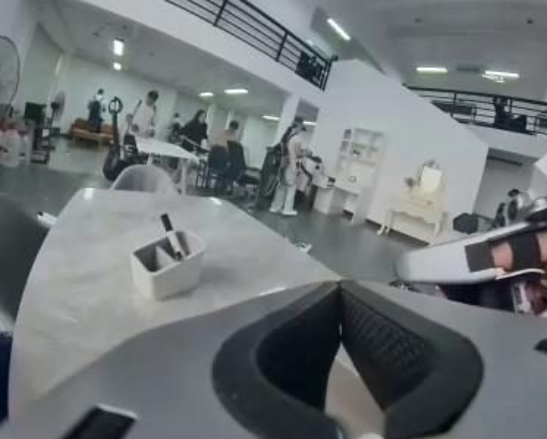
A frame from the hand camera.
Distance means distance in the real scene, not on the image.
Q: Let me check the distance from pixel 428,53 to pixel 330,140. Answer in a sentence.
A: In the real scene, pixel 428,53 and pixel 330,140 are separated by 14.1 ft, point to point.
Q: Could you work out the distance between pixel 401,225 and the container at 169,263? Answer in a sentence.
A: The straight-line distance between pixel 401,225 and the container at 169,263 is 12.6 ft.
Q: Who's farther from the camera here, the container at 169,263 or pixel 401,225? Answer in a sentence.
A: Of the container at 169,263 and pixel 401,225, the one farther from the camera is pixel 401,225.
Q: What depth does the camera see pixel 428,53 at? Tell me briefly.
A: Looking through the camera, pixel 428,53 is about 13.2 ft away.
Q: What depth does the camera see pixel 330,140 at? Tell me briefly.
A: Pixel 330,140 appears at a camera distance of 13.9 ft.
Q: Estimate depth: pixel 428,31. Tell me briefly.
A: Pixel 428,31 sits 10.9 ft from the camera.
